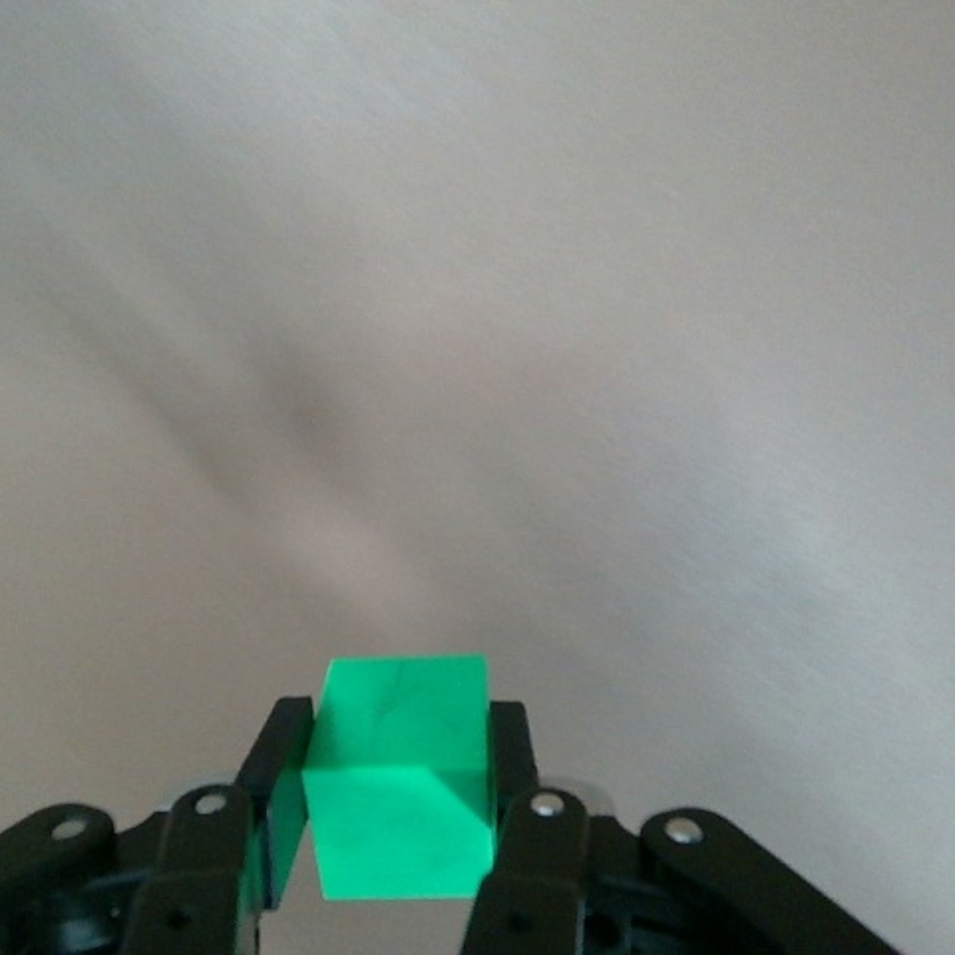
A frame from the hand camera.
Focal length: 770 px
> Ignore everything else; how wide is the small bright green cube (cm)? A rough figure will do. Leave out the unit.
3
